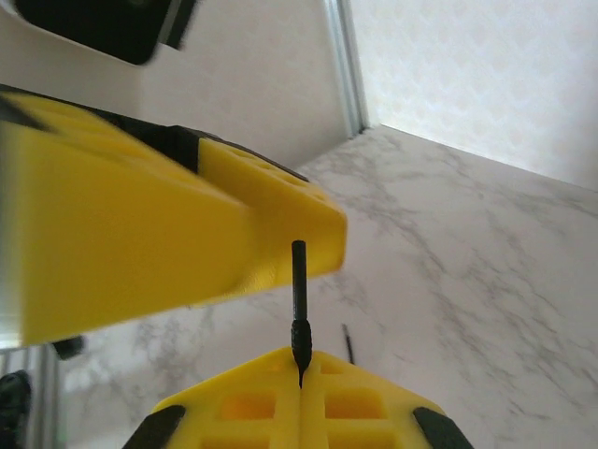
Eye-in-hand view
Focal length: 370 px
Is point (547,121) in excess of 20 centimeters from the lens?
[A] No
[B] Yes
B
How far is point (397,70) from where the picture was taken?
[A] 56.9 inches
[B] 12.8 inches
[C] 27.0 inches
C
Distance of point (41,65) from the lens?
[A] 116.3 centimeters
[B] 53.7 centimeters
B
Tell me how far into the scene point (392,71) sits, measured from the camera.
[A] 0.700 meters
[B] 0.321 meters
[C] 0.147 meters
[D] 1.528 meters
A
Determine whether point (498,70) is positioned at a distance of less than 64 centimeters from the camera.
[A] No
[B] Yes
B
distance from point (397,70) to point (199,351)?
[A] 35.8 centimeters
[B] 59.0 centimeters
B
